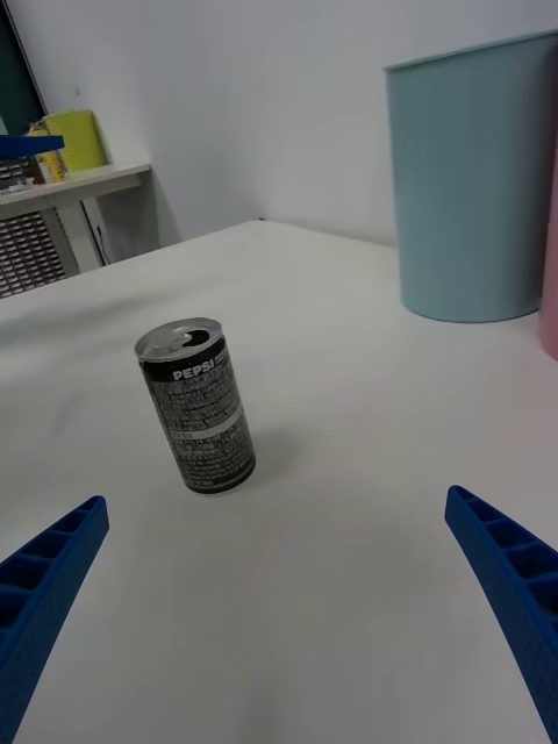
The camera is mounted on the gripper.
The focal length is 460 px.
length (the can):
11.2 cm
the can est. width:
5.0 cm
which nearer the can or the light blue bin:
The can
